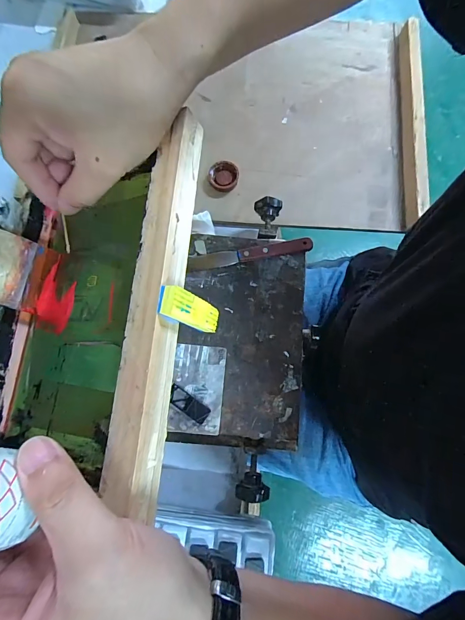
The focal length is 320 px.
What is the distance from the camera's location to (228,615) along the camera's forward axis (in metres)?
0.177

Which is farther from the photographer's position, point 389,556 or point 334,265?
point 389,556

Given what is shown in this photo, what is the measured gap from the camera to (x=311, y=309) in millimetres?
502

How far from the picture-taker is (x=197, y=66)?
21.3cm

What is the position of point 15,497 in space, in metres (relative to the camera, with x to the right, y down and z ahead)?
(-0.102, 0.088, 0.152)

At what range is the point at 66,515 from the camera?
0.485 ft

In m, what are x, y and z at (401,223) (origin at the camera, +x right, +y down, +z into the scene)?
(0.256, -0.131, 0.490)

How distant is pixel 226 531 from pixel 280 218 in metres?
0.412

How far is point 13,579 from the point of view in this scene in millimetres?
171

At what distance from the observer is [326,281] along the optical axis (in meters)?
0.518

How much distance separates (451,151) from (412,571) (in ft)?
5.000

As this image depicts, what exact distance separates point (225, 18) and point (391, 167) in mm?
397

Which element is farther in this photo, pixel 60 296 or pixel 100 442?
pixel 60 296

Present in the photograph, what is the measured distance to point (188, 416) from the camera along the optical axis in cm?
36.5

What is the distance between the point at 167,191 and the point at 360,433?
1.310ft

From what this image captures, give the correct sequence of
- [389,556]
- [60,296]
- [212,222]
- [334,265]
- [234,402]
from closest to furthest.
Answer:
[60,296]
[234,402]
[212,222]
[334,265]
[389,556]

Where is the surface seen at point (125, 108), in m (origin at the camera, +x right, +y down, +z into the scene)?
(-0.067, -0.127, 0.204)

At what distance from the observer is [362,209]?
1.617ft

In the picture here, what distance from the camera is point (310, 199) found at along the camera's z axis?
0.500 metres

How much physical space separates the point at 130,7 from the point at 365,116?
0.468m

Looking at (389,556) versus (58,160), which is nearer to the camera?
(58,160)

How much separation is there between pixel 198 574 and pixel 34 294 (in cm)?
26.1

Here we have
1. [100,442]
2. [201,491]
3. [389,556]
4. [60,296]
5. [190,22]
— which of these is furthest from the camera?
[389,556]
